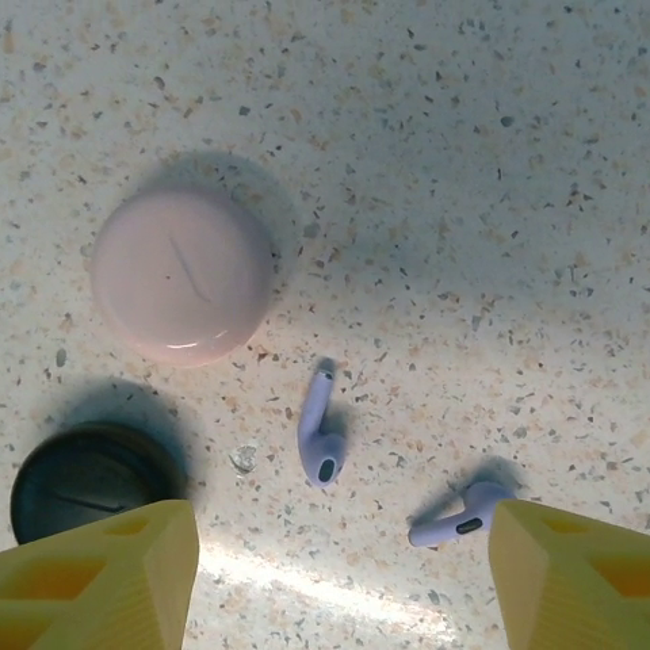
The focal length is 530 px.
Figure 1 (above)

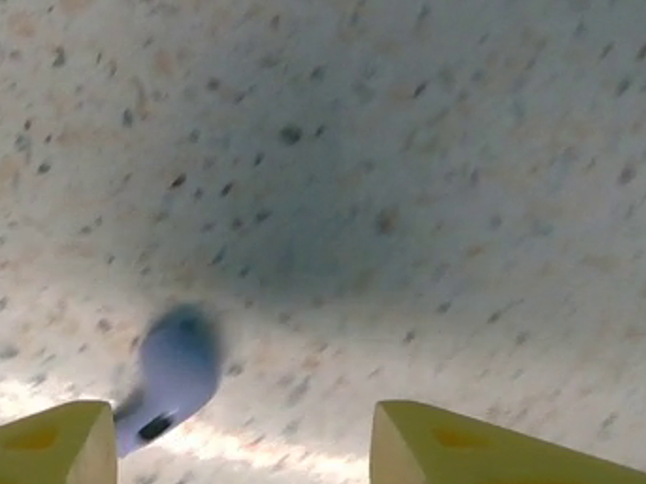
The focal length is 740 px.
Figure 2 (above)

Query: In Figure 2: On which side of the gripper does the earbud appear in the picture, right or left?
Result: left
